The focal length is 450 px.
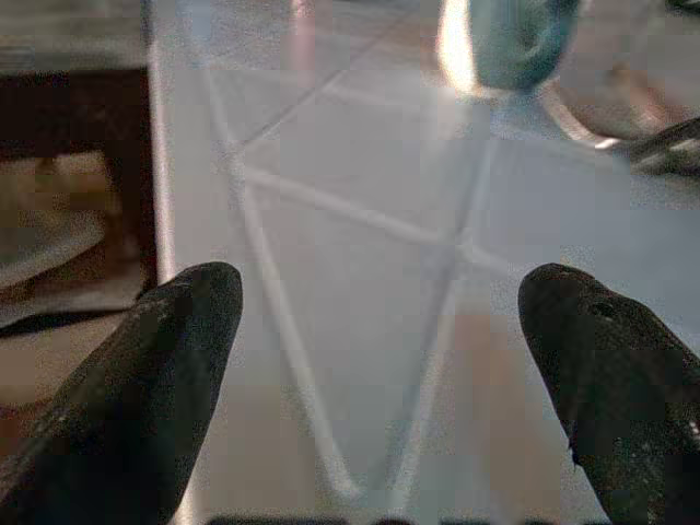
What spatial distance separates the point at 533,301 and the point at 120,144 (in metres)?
0.372

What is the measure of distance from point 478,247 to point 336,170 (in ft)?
0.229

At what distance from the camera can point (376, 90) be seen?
254 millimetres

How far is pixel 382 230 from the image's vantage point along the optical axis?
15.9 centimetres

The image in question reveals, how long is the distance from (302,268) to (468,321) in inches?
2.12

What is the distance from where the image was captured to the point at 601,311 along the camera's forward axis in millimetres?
75

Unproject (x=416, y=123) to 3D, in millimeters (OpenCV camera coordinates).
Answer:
(33, -70, 225)

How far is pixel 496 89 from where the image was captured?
256 mm

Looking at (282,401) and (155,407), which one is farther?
(282,401)

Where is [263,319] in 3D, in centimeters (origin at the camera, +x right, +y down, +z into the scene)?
(-2.5, 1.7, 12.7)

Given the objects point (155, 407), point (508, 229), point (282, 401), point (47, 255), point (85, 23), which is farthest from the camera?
point (47, 255)

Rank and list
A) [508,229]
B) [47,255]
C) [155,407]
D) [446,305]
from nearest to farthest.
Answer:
1. [155,407]
2. [446,305]
3. [508,229]
4. [47,255]

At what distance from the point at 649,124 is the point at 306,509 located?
248 millimetres

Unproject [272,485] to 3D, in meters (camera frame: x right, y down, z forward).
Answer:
(-0.017, 0.047, 0.093)

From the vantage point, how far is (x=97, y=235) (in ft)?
2.751

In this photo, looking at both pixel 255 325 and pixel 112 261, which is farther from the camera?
pixel 112 261

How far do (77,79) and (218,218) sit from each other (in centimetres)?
25.0

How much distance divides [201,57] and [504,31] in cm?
18.6

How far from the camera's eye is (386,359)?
0.118m

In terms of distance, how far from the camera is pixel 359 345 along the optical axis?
0.121m

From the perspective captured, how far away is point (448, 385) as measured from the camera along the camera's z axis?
4.44 inches

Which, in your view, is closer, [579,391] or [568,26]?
[579,391]

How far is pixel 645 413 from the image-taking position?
0.205 feet
